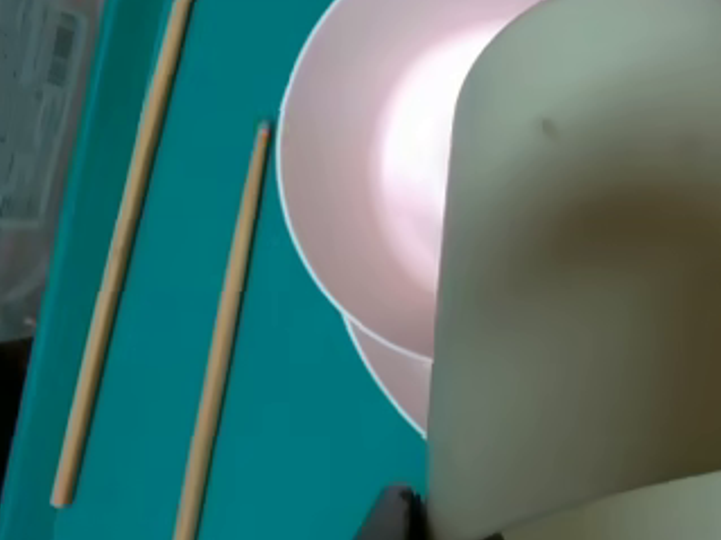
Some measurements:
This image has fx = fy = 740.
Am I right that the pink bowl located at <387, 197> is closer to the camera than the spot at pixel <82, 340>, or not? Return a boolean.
True
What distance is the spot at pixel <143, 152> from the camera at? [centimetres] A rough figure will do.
29cm
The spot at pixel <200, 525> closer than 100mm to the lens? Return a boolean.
False
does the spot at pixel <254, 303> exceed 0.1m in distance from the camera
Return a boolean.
True
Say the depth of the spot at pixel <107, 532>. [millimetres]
299mm
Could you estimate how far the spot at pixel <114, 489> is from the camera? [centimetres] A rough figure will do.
30cm
